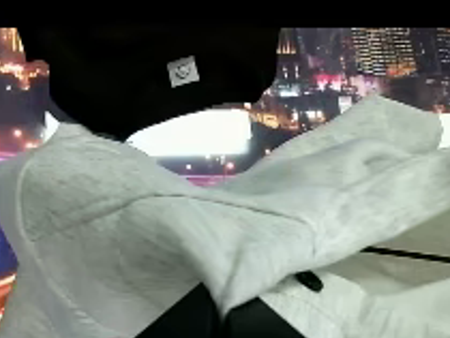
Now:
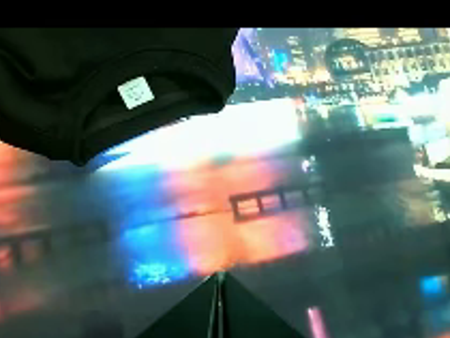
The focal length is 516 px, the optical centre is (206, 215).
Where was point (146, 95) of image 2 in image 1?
[192, 75]
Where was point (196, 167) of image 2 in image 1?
[234, 152]
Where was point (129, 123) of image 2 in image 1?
[174, 100]
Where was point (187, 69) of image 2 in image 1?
[236, 57]
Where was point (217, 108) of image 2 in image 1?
[255, 99]
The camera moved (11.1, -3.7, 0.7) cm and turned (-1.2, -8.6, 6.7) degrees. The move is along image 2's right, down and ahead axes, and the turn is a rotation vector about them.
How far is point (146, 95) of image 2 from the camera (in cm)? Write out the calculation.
Match in image 1: (192, 75)
Lens distortion: small
Without the rotation = (192, 75) rotated by (1.2, 8.6, -6.7) degrees = (253, 61)
Disparity in x = 253 - 146 = 107 px
Pixels from centre = 253 - 206 = 47 px
Depth = (focal length * move right - pixels from centre * move ahead) / disparity = (516 * 11.1 - 47 * 0.7) / 107 = (5727.6 - 32.9) / 107 = 5694.7 / 107 = 53.2 cm
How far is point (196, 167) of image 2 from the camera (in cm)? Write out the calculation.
Match in image 1: (234, 152)
Lens distortion: small
Without the rotation = (234, 152) rotated by (1.2, 8.6, -6.7) degrees = (304, 132)
Disparity in x = 304 - 196 = 108 px
Pixels from centre = 304 - 206 = 98 px
Depth = (focal length * move right - pixels from centre * move ahead) / disparity = (516 * 11.1 - 98 * 0.7) / 108 = (5727.6 - 68.6) / 108 = 5659 / 108 = 52.4 cm
